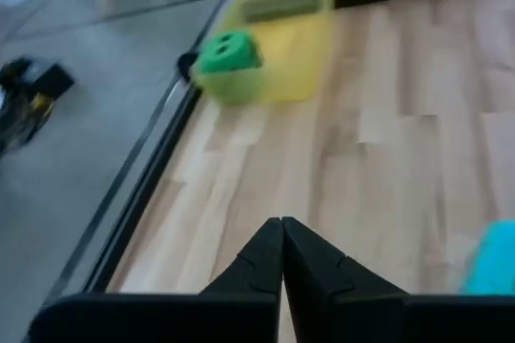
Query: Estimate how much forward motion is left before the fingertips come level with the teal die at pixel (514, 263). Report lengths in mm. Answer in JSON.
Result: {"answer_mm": 64}
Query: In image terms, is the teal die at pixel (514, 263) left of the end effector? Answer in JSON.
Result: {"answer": false}
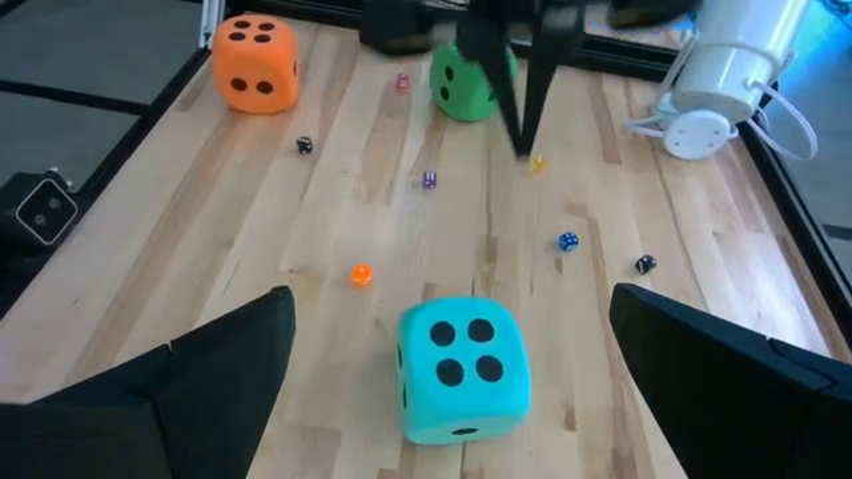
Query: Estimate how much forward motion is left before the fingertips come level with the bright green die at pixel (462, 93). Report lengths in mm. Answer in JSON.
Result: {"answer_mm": 438}
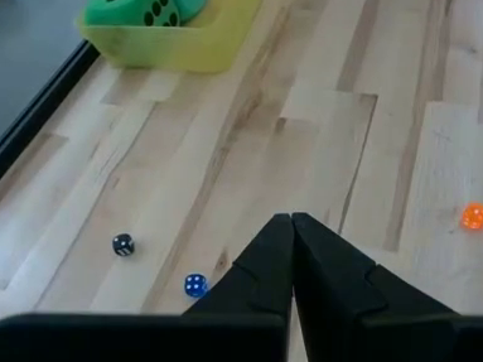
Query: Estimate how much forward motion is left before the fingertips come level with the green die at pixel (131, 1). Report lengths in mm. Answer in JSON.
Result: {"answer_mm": 370}
